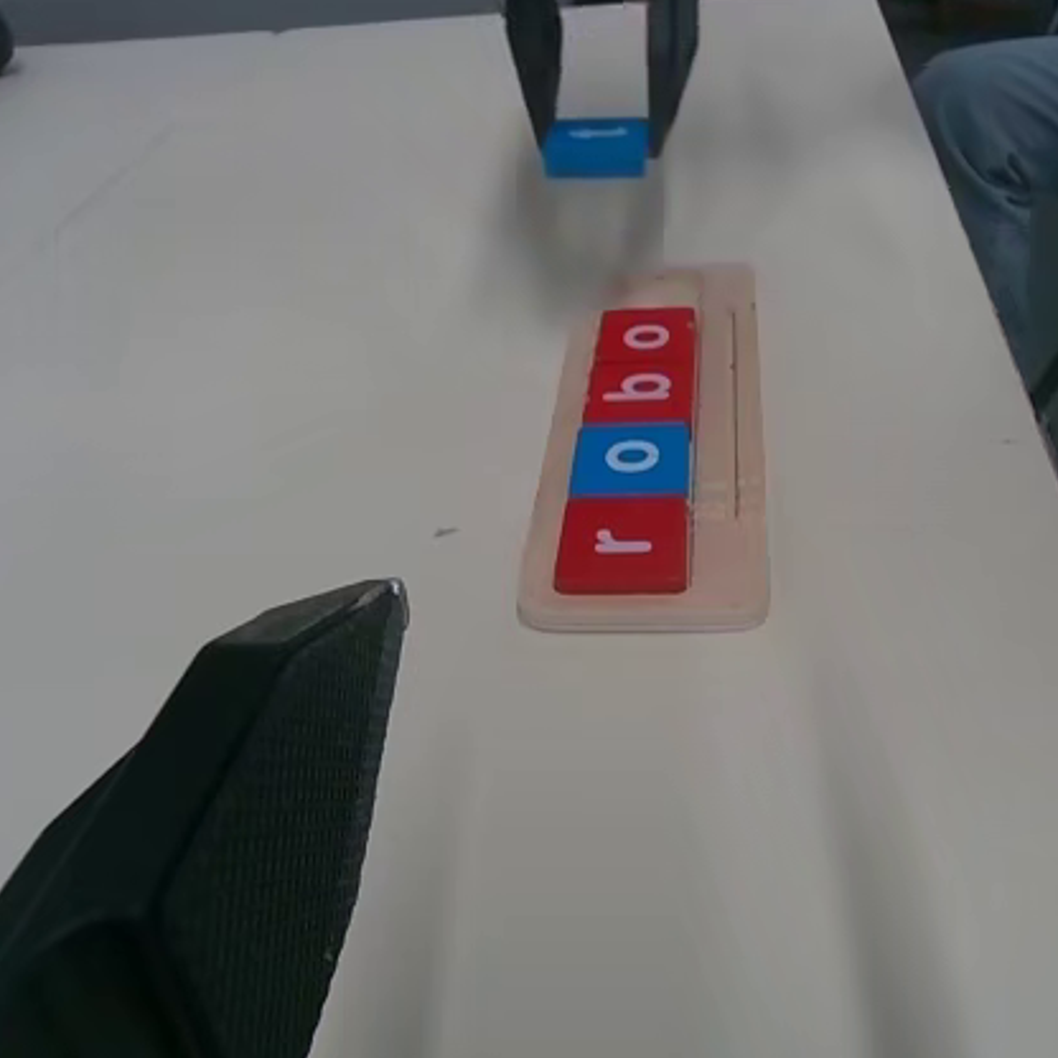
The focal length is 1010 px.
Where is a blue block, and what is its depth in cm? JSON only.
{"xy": [621, 461], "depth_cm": 26.1}
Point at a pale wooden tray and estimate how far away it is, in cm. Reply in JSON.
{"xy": [728, 596], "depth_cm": 22.6}
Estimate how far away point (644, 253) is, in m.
0.35
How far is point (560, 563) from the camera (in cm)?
23.5
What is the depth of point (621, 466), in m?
0.26
